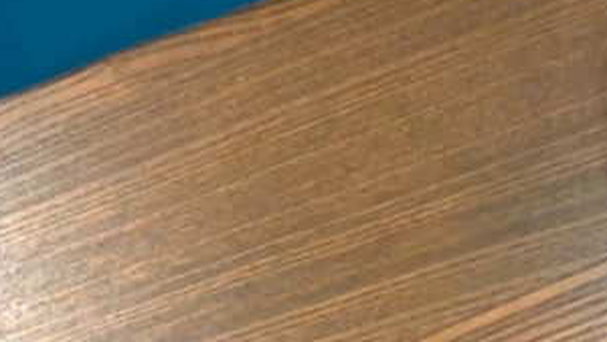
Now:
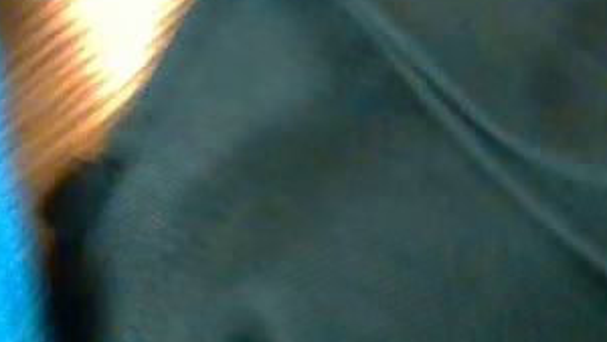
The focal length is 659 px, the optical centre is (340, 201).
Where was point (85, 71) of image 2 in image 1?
out of view
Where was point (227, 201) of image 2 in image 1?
out of view
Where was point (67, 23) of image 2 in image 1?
out of view
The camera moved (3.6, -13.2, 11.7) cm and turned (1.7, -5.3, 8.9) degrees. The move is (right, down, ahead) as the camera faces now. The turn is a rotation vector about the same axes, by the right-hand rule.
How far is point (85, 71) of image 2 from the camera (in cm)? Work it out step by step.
Match in image 1: out of view, so can't triangulate
Estimated depth ~ 10.0 cm
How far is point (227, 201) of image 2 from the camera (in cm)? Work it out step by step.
Match in image 1: out of view, so can't triangulate
Estimated depth ~ 9.7 cm
